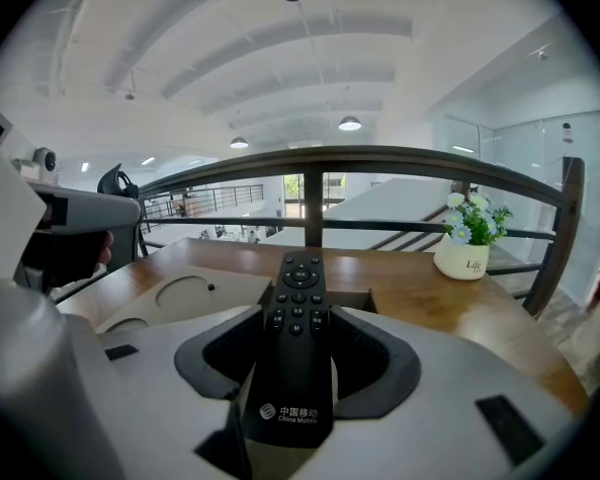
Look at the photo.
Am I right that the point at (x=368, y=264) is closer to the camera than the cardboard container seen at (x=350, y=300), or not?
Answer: No
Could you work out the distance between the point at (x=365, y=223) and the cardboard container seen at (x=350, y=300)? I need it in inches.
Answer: Around 12.5 in, point to point.
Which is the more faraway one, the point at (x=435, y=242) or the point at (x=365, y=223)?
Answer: Probably the point at (x=435, y=242).
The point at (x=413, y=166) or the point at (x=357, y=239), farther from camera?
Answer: It would be the point at (x=357, y=239).
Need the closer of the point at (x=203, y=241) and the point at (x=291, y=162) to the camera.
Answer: The point at (x=291, y=162), by the look of it.
